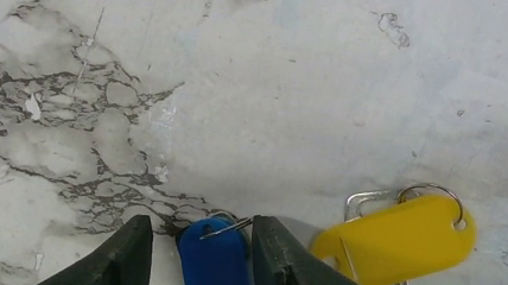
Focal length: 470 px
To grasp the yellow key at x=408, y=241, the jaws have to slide right.
